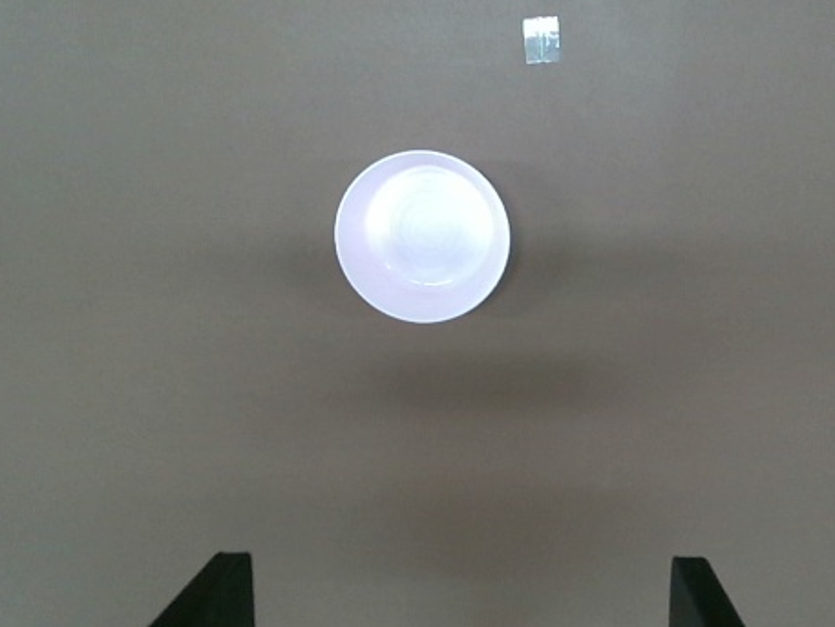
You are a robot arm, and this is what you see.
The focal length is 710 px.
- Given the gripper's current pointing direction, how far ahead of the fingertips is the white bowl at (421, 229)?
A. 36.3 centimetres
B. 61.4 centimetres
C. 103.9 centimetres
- A
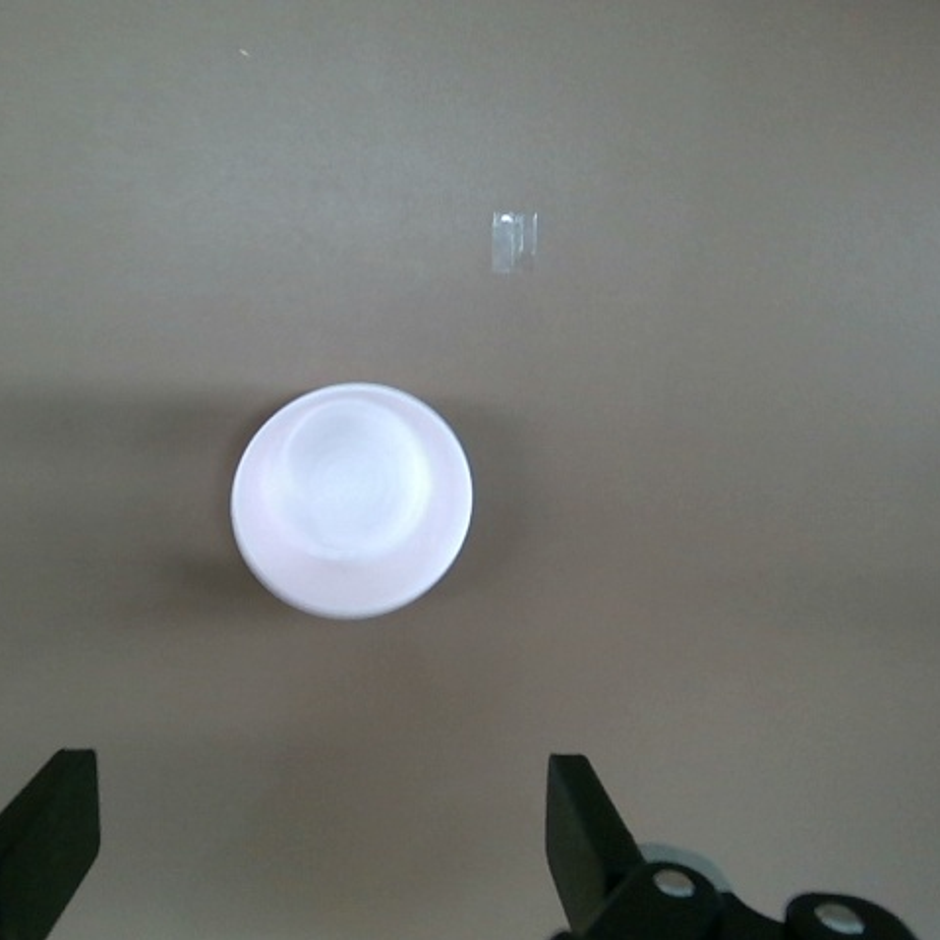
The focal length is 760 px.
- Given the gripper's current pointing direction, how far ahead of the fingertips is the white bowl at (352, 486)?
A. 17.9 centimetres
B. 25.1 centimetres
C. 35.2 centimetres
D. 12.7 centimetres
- B
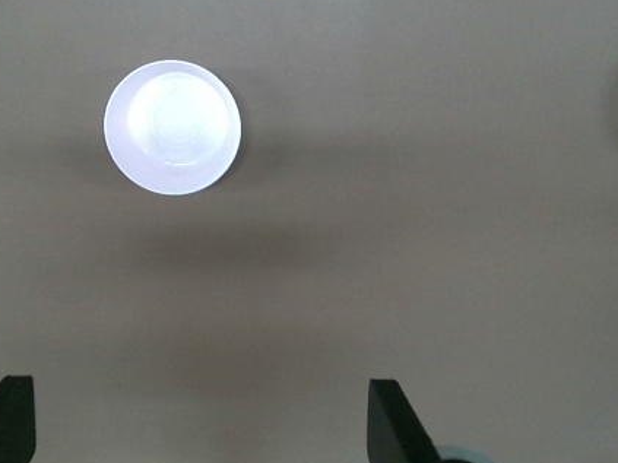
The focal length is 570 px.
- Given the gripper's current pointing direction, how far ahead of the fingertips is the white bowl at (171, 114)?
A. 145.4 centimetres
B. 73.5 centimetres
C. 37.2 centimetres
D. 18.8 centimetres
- C
